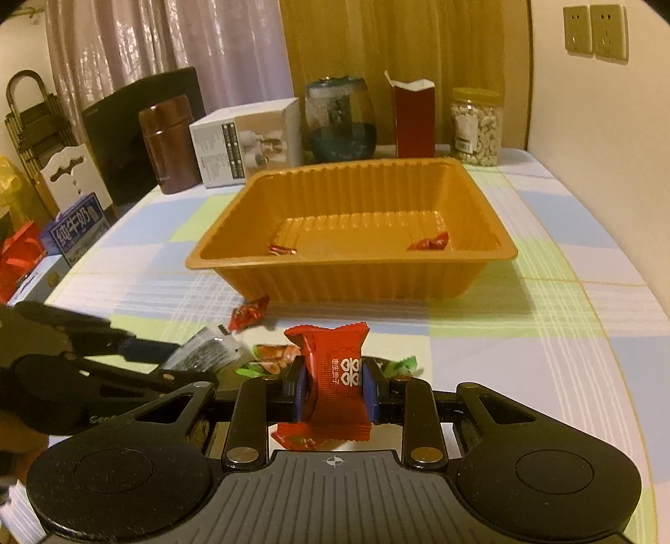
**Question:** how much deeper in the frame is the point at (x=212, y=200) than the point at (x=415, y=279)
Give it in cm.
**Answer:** Approximately 26.1 cm

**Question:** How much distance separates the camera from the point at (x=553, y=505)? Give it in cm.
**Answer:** Approximately 3.5 cm

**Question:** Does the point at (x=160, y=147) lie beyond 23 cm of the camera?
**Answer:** Yes

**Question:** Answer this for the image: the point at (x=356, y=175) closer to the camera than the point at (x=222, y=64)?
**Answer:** Yes

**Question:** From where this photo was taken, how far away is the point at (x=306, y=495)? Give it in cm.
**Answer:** Approximately 4.6 cm

